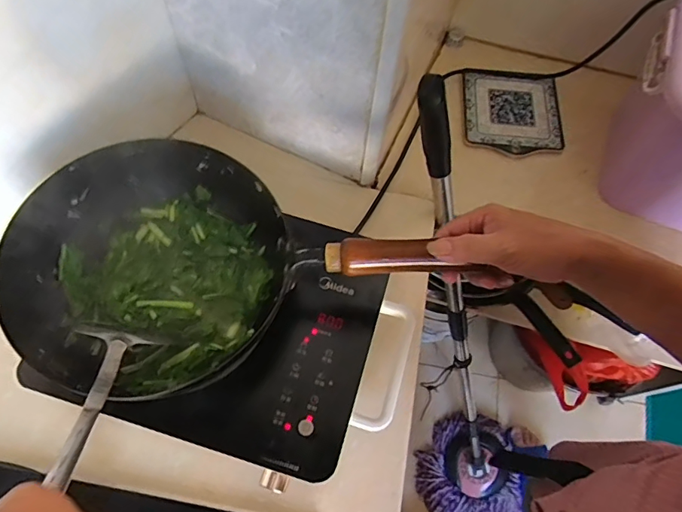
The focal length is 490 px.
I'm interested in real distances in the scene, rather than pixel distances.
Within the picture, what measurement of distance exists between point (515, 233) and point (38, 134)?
49.7cm

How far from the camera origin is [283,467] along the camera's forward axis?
0.472 metres

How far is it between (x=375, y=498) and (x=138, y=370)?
27.9cm

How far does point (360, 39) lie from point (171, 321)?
1.107 feet

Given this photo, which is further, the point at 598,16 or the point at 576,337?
the point at 576,337

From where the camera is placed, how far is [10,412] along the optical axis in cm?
53.1

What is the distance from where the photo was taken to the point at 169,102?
657 millimetres

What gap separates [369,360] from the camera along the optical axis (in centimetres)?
54.6

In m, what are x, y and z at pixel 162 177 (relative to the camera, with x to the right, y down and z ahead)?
(-0.199, -0.088, 0.543)

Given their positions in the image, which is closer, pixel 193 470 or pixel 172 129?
pixel 193 470

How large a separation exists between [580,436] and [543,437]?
0.331 feet

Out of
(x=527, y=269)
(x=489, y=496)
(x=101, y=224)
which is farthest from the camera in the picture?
(x=489, y=496)

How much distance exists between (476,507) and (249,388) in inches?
40.48

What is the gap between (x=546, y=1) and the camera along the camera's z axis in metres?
0.733

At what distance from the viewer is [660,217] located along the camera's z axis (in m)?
0.655

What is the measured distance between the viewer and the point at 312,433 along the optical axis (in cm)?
48.5

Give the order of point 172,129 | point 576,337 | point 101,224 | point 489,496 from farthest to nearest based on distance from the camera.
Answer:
1. point 489,496
2. point 576,337
3. point 172,129
4. point 101,224

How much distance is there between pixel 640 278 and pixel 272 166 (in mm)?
459

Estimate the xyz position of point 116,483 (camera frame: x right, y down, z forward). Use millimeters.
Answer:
(-233, 235, 504)

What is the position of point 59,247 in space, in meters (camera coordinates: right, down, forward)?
(-0.304, -0.009, 0.525)

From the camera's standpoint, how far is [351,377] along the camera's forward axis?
0.513 m

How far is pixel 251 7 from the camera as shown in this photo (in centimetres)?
49.3

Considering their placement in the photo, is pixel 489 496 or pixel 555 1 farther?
pixel 489 496
